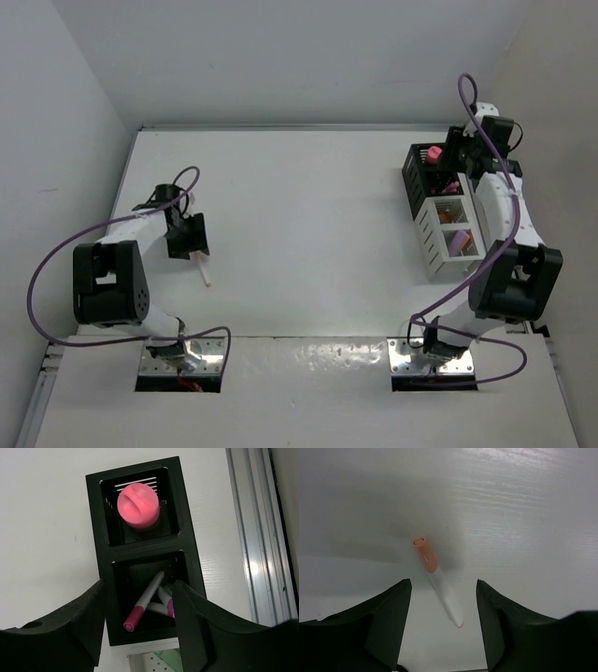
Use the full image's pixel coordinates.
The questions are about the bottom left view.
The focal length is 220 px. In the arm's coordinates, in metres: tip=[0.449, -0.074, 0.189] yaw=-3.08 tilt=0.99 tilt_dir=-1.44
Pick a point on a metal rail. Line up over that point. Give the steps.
Metal rail: at (254, 517)
Going straight down, the gripper lands at: (151, 581)
Error right in the image ≈ 0.171 m
Error up in the image ≈ 0.107 m
Image right, in the arm's axes = (cos(yaw), sin(yaw)) = (cos(-3.08), sin(-3.08)) = (-0.998, -0.062)
Image up, in the arm's axes = (-sin(yaw), cos(yaw)) = (0.062, -0.998)
Move = error right · image right + error up · image up = 0.171 · (-0.998, -0.062) + 0.107 · (0.062, -0.998) = (-0.164, -0.117) m
New position = tip + move = (0.449, -0.074) + (-0.164, -0.117) = (0.285, -0.191) m
Distance to move = √((-0.164)² + (-0.117)²) = 0.201 m
Lined up already (within 0.02 m)? 0.201 ≥ 0.02, so no
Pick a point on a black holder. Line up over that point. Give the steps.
Black holder: at (102, 556)
Going straight down, the gripper lands at: (151, 581)
Error right in the image ≈ -0.048 m
Error up in the image ≈ 0.028 m
Image right, in the arm's axes = (cos(yaw), sin(yaw)) = (cos(-3.08), sin(-3.08)) = (-0.998, -0.062)
Image up, in the arm's axes = (-sin(yaw), cos(yaw)) = (0.062, -0.998)
Move = error right · image right + error up · image up = -0.048 · (-0.998, -0.062) + 0.028 · (0.062, -0.998) = (0.050, -0.025) m
New position = tip + move = (0.449, -0.074) + (0.050, -0.025) = (0.499, -0.099) m
Distance to move = √(0.050² + (-0.025)²) = 0.056 m
Lined up already (within 0.02 m)? 0.056 ≥ 0.02, so no
